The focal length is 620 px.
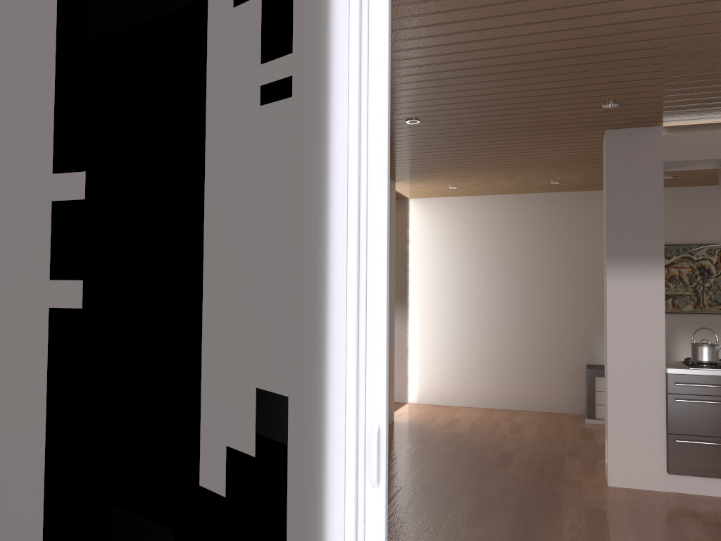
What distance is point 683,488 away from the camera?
14.9 ft

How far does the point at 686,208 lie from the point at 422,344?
3544mm

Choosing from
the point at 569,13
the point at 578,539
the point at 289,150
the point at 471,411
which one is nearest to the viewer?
the point at 289,150

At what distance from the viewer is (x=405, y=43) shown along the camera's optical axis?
3170mm

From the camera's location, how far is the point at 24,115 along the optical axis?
2.16m

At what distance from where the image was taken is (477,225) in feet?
26.3

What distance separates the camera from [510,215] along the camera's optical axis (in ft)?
25.8

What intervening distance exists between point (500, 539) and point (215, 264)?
2678mm

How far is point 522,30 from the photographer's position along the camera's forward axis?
3007 millimetres

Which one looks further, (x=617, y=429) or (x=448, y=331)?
(x=448, y=331)

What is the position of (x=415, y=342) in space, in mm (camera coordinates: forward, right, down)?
(8211, 718, 949)

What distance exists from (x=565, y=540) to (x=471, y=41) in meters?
2.85

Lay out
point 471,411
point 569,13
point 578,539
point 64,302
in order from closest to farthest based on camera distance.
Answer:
point 64,302 → point 569,13 → point 578,539 → point 471,411

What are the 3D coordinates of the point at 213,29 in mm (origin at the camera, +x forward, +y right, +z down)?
(1924, -452, -743)

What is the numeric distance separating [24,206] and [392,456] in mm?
4106

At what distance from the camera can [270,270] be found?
183 cm

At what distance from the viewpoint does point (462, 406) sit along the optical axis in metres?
7.98

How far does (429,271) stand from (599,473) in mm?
3698

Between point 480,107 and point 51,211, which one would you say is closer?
point 51,211

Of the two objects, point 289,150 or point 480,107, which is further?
point 480,107

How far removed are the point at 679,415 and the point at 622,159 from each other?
6.33 ft

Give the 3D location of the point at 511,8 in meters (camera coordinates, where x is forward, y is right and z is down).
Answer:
(2.78, 0.67, -1.16)

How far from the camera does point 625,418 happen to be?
4668 mm
